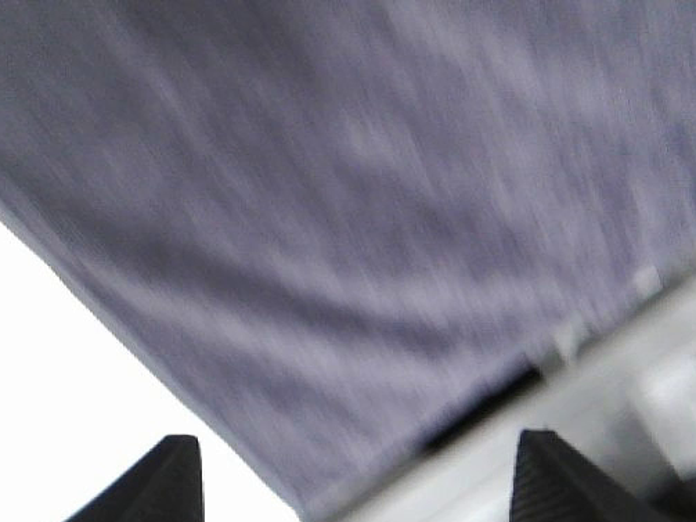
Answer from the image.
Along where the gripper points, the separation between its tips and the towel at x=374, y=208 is 17 cm.
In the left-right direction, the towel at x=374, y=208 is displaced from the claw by 1 cm right.
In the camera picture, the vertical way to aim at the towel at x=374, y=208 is up.
